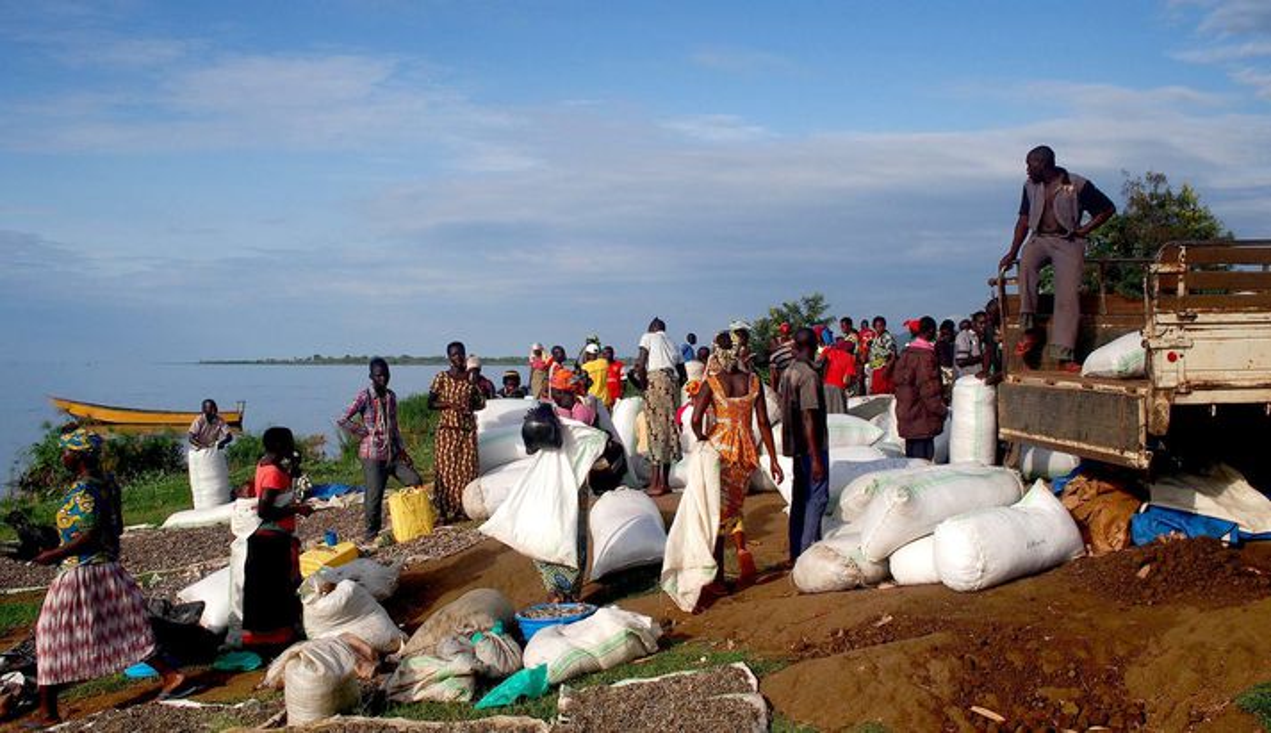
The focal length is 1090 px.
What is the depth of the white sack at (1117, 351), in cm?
582.0
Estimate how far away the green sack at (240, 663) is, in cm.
639.1
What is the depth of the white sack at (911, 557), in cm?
602.7
